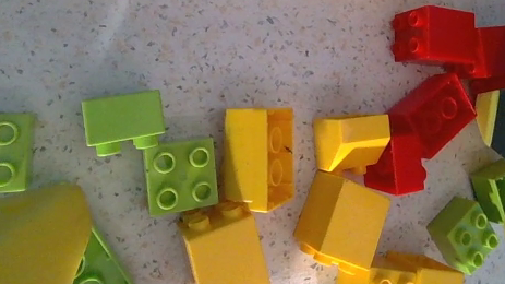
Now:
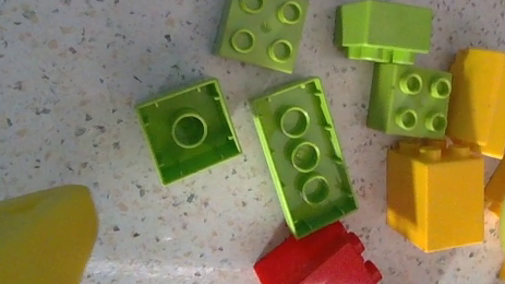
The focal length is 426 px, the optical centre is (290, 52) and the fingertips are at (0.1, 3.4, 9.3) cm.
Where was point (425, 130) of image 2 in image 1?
[194, 201]
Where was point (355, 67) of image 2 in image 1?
[119, 154]
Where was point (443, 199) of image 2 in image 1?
[215, 268]
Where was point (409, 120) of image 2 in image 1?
[169, 198]
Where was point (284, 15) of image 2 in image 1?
out of view
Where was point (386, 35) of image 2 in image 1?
[111, 130]
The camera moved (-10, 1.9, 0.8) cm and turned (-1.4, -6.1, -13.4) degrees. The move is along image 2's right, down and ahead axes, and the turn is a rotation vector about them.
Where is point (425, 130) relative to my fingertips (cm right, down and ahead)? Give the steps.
Same point in image 1: (194, 201)
Lens distortion: small
Without the rotation = (194, 201) rotated by (1.4, 6.1, 13.4) degrees = (211, 166)
Parallax in x = 211 − 425 = -214 px
Pixels from centre = 211 − 290 = -79 px
Depth = (focal length × move right − pixels from centre × move ahead) / parallax = (426 × (-10) − (-79) × 0.8) / (-214) = (-4260 − (-63.2)) / (-214) = -4196.8 / (-214) = 19.6 cm
Right of the camera = (x − centre x) × depth / focal length = (425 − 290) × 19.6 / 426 = 6.2 cm
Down from the camera = (y − centre y) × depth / focal length = (130 − 52) × 19.6 / 426 = 3.6 cm
Offset = (right, down, depth) − fingertips = (6.2, 3.6, 19.6) − (0.1, 3.4, 9.3) = (6.1, 0.2, 10.3) cm
Between the fingers? no
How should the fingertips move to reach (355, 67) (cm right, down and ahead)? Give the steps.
Same point in image 1: (119, 154)
Lens distortion: small
Without the rotation = (119, 154) rotated by (1.4, 6.1, 13.4) degrees = (153, 104)
Parallax in x = 153 − 355 = -202 px
Pixels from centre = 153 − 290 = -137 px
Depth = (focal length × move right − pixels from centre × move ahead) / parallax = (426 × (-10) − (-137) × 0.8) / (-202) = (-4260 − (-109.6)) / (-202) = -4150.4 / (-202) = 20.5 cm
Right of the camera = (x − centre x) × depth / focal length = (355 − 290) × 20.5 / 426 = 3.1 cm
Down from the camera = (y − centre y) × depth / focal length = (67 − 52) × 20.5 / 426 = 0.7 cm
Offset = (right, down, depth) − fingertips = (3.1, 0.7, 20.5) − (0.1, 3.4, 9.3) = (3.0, -2.7, 11.2) cm
Between the fingers? no
